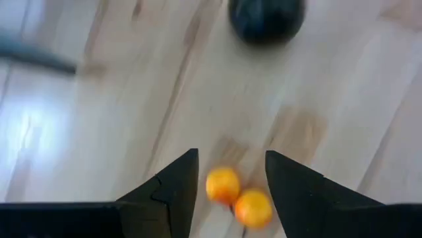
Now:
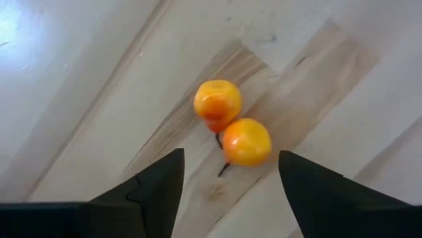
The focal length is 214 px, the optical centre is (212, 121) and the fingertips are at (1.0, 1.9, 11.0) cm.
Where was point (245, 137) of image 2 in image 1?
[250, 207]
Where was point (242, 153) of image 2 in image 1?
[251, 219]
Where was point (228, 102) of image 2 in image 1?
[229, 186]
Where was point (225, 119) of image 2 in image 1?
[232, 198]
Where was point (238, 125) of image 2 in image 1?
[242, 199]
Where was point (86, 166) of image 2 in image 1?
out of view
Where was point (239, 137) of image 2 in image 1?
[246, 208]
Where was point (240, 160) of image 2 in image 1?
[252, 225]
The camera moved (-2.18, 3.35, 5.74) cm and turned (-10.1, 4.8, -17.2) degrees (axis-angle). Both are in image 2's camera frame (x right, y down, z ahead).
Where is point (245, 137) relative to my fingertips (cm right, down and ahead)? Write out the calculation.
Match in image 1: (250, 207)
Lens distortion: small
Corrected for the turn = (250, 207) rotated by (10.1, -4.8, 17.2) degrees = (210, 170)
Shift in x = 210 - 245 = -35 px
Pixels from centre = 210 - 212 = -2 px
Depth = (focal length · move right - pixels from centre · move ahead) / shift = (214 · (-2.18) - (-2) · 5.74) / (-35) = (-466.52 - (-11.48)) / (-35) = -455.04 / (-35) = 13.0 cm
Right of the camera = (x - centre x) · depth / focal length = (245 - 212) · 13.0 / 214 = 2.0 cm
Down from the camera = (y - centre y) · depth / focal length = (137 - 121) · 13.0 / 214 = 1.0 cm
From the fingertips = (right, down, depth) - fingertips = (2.0, 1.0, 13.0) - (1.0, 1.9, 11.0) = (1.0, -0.9, 2.0) cm
If I closed now, would that point be between the fingertips? no
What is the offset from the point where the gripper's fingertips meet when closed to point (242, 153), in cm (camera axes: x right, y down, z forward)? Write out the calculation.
Match in image 1: (251, 219)
Lens distortion: small
Corrected for the turn = (251, 219) rotated by (10.1, -4.8, 17.2) degrees = (208, 180)
Shift in x = 208 - 242 = -34 px
Pixels from centre = 208 - 212 = -4 px
Depth = (focal length · move right - pixels from centre · move ahead) / shift = (214 · (-2.18) - (-4) · 5.74) / (-34) = (-466.52 - (-22.96)) / (-34) = -443.56 / (-34) = 13.0 cm
Right of the camera = (x - centre x) · depth / focal length = (242 - 212) · 13.0 / 214 = 1.8 cm
Down from the camera = (y - centre y) · depth / focal length = (153 - 121) · 13.0 / 214 = 1.9 cm
From the fingertips = (right, down, depth) - fingertips = (1.8, 1.9, 13.0) - (1.0, 1.9, 11.0) = (0.8, 0.0, 2.0) cm
If I closed now, would that point be between the fingertips? no
